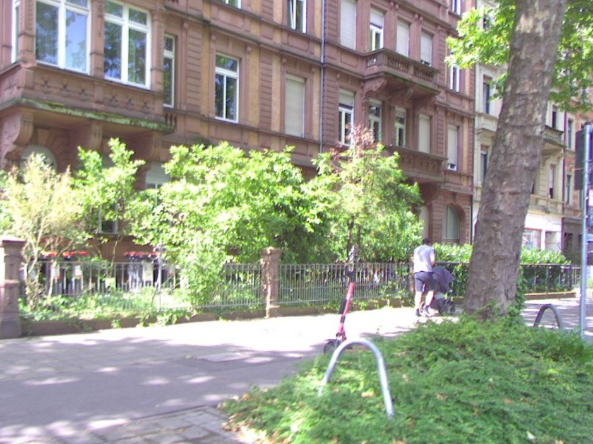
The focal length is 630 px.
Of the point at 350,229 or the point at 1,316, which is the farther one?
the point at 350,229

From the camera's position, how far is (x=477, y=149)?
3365 centimetres

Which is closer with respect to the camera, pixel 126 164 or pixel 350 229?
pixel 126 164

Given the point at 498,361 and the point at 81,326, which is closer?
the point at 498,361

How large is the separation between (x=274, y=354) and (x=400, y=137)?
2129cm

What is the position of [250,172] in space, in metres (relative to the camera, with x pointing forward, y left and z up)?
(15.01, 1.12, 1.13)

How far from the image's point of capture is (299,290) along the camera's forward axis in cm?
1570

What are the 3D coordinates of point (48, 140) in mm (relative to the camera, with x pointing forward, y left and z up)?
(15851, 6477, 2083)

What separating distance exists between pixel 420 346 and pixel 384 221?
11.6 m

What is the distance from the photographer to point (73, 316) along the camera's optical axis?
996 centimetres

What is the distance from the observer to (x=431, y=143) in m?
30.5

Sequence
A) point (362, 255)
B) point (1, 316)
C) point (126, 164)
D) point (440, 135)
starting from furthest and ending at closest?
point (440, 135) → point (362, 255) → point (126, 164) → point (1, 316)

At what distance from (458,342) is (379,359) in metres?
0.84

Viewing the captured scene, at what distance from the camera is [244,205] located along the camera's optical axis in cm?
1292

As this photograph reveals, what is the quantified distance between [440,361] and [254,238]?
27.9 feet

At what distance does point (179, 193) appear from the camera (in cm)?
1253

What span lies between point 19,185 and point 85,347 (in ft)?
11.4

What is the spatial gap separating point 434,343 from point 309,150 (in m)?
17.7

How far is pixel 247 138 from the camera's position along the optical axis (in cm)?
2148

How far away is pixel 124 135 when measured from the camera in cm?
1762

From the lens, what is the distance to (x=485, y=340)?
21.5 feet

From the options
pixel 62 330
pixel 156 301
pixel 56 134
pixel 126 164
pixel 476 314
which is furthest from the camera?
pixel 56 134

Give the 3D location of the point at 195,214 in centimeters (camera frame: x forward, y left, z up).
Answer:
(1318, 216, 16)
